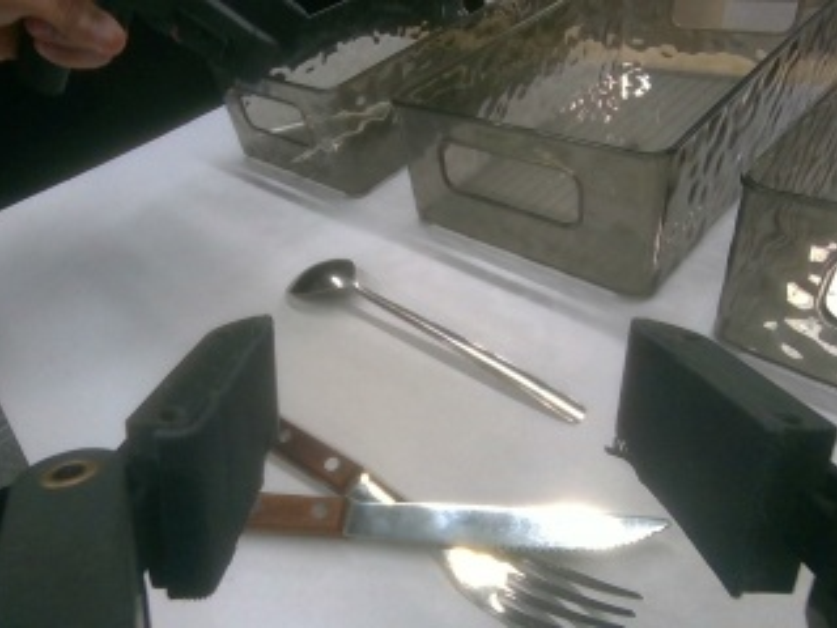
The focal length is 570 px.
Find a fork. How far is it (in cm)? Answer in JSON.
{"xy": [527, 590], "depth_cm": 18.1}
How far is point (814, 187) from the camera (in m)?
0.27
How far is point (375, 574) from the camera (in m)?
0.20
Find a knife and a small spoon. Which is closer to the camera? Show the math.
Knife: pixel (521, 529), depth ~ 19.5 cm
Small spoon: pixel (330, 281), depth ~ 32.3 cm
Depths: 19.5 < 32.3
Closer: knife
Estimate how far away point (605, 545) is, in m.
0.18
